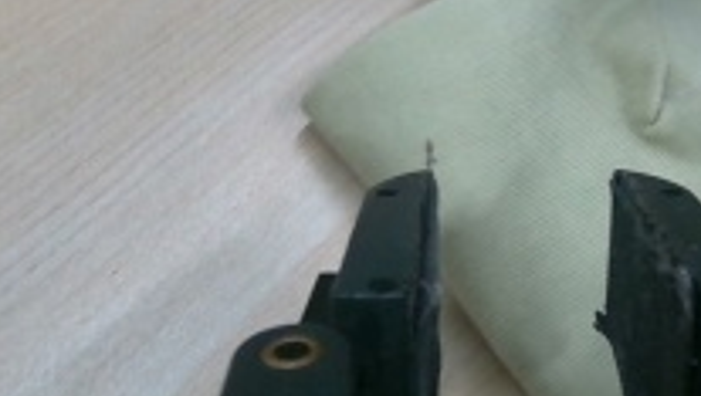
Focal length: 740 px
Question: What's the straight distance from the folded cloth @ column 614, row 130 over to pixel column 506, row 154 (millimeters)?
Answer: approx 24 mm

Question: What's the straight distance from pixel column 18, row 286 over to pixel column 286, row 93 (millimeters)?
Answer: approx 58 mm

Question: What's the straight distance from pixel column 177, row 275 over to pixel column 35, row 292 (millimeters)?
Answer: approx 22 mm

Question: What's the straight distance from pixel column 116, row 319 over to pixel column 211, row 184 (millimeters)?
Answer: approx 29 mm

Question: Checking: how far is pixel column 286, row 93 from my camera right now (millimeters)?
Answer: Close to 152 mm.

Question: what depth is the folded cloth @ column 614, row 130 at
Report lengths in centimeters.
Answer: Somewhere near 13.1 cm.

